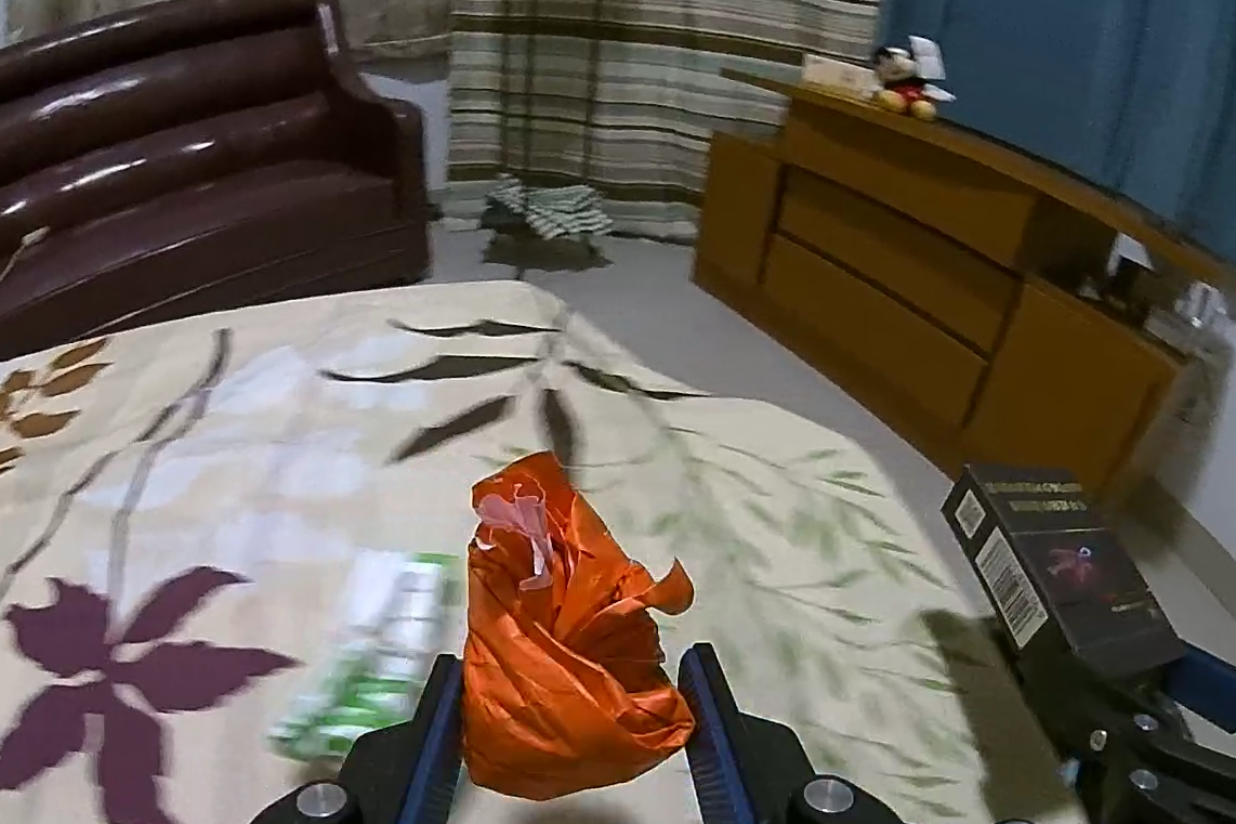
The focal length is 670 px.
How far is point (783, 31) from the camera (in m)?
1.59
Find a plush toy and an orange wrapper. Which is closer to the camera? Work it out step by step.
Plush toy: pixel (902, 70), depth ~ 114.8 cm
Orange wrapper: pixel (572, 701), depth ~ 10.1 cm
Compare the depths: 10.1 < 114.8
Closer: orange wrapper
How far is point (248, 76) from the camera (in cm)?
155.1
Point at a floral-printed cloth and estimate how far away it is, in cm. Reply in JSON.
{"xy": [36, 623], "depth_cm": 19.3}
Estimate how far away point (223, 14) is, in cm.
139.8
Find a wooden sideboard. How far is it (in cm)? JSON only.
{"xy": [908, 257], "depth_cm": 119.8}
